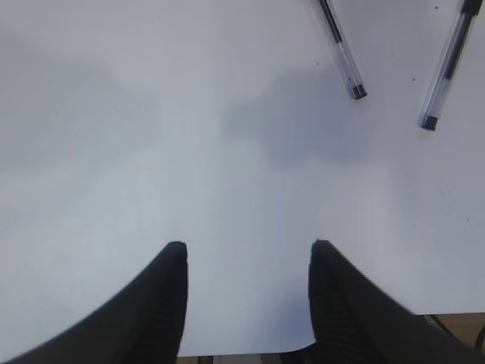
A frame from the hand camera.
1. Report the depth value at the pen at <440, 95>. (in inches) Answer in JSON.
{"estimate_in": 10.4}
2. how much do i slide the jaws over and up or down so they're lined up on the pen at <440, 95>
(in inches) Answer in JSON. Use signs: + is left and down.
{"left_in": -5.4, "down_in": -1.0}
